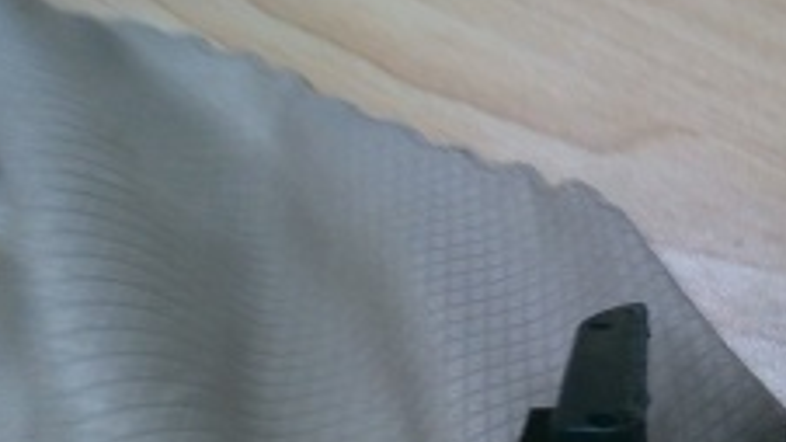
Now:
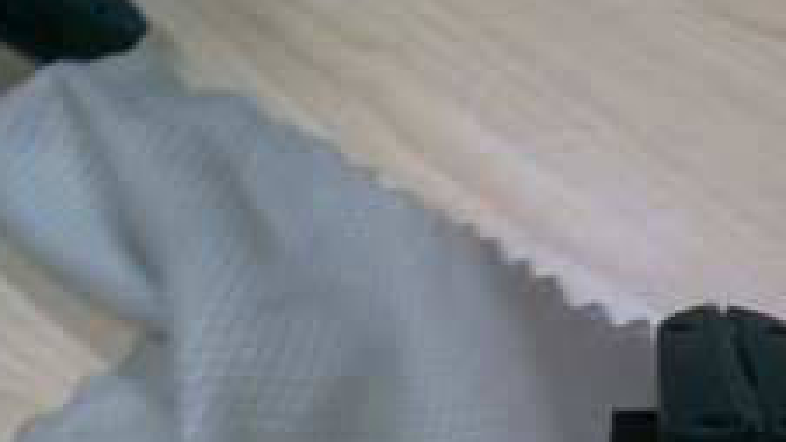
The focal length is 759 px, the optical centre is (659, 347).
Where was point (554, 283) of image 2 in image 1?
[448, 136]
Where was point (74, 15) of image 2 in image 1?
moved
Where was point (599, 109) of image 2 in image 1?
out of view
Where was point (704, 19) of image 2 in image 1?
out of view
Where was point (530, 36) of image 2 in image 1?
out of view
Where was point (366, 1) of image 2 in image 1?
out of view
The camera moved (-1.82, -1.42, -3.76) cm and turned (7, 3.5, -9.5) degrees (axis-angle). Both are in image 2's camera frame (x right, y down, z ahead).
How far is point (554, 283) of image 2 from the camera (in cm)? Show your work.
Match in image 1: (448, 136)
Lens distortion: small
Without the rotation = (448, 136) rotated by (-7, -3.5, 9.5) degrees = (434, 195)
Shift in x = 434 − 554 = -120 px
Pixels from centre = 434 − 659 = -225 px
Depth = (focal length × move right − pixels from centre × move ahead) / shift = (759 × (-1.82) − (-225) × (-3.76)) / (-120) = (-1381.38 − 846) / (-120) = -2227.38 / (-120) = 18.6 cm
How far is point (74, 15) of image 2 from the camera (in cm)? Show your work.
Match in image 1: it moved, so can't triangulate
Depth ≈ 18.6 cm
